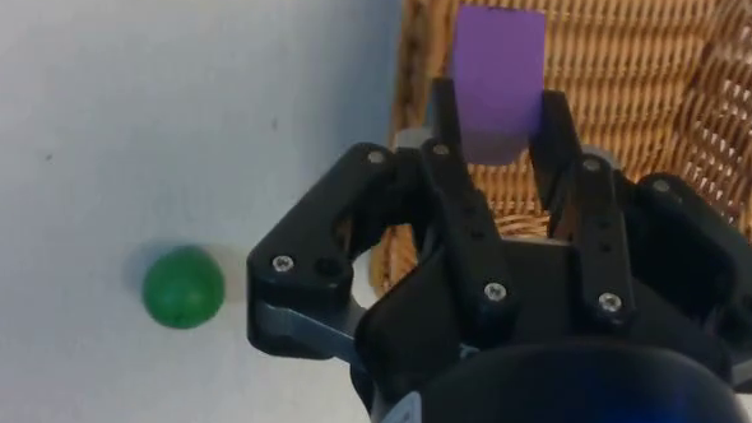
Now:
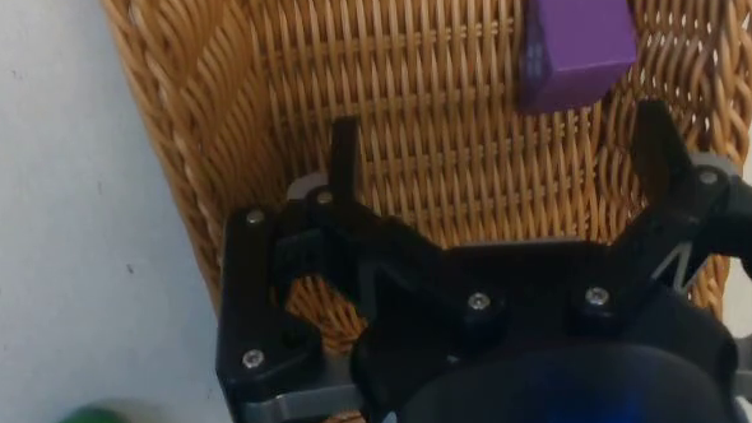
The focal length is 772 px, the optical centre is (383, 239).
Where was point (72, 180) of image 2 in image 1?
[257, 31]
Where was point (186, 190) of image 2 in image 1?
[409, 41]
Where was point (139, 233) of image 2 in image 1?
[294, 92]
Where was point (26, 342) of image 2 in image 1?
[160, 174]
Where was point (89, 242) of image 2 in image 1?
[250, 92]
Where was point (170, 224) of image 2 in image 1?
[322, 90]
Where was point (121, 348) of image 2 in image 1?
[239, 197]
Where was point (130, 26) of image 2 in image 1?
out of view
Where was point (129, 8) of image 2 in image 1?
out of view
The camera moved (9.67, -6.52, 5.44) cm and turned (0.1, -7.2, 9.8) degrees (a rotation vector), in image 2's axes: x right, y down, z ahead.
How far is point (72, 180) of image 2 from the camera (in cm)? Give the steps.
In image 1: (257, 31)
Lens distortion: small
Corrected for the turn = (257, 31) rotated by (-0.1, 7.2, -9.8) degrees = (322, 51)
Disparity in x = 322 - 72 = 250 px
Pixels from centre = 322 - 383 = -61 px
Depth = (focal length × move right - pixels from centre × move ahead) / disparity = (772 × 9.67 - (-61) × 5.44) / 250 = (7465.24 - (-331.84)) / 250 = 7797.08 / 250 = 31.2 cm
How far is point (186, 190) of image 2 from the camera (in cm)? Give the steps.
In image 1: (409, 41)
Lens distortion: small
Corrected for the turn = (409, 41) rotated by (-0.1, 7.2, -9.8) degrees = (472, 31)
Disparity in x = 472 - 186 = 286 px
Pixels from centre = 472 - 383 = 89 px
Depth = (focal length × move right - pixels from centre × move ahead) / disparity = (772 × 9.67 - 89 × 5.44) / 286 = (7465.24 - 484.16) / 286 = 6981.08 / 286 = 24.4 cm
